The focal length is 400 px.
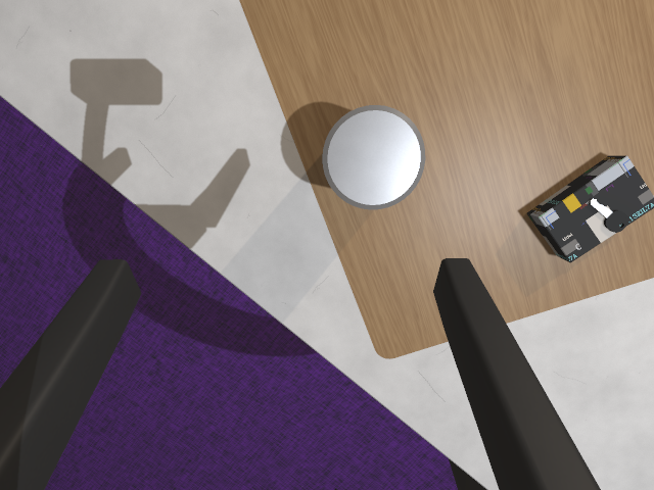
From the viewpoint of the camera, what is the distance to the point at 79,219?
4.304 ft

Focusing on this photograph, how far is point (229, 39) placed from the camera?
374mm

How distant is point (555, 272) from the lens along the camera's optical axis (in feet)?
1.318

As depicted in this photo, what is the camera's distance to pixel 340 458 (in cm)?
144.5

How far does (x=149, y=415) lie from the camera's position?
1.460 metres

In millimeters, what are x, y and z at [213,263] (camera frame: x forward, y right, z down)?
(425, -122, 20)

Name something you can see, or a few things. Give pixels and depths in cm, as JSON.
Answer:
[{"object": "box", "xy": [576, 214], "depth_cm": 36.1}, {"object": "can", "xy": [373, 157], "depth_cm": 28.2}, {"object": "key", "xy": [611, 216], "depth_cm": 35.7}]

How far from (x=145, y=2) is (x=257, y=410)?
133.9 cm

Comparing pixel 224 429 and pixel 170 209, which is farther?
pixel 224 429

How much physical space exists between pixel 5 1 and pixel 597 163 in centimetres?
58.5

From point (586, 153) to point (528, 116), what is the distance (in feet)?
0.214

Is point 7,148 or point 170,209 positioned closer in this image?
point 170,209

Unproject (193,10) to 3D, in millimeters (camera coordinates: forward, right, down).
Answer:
(371, -125, -219)

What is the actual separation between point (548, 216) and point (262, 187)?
0.273 m

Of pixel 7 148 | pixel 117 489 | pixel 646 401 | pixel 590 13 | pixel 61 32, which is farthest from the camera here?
pixel 117 489

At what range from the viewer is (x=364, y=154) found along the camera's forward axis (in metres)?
0.282

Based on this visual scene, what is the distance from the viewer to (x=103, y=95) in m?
0.394

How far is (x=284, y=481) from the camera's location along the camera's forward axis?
148.3 centimetres
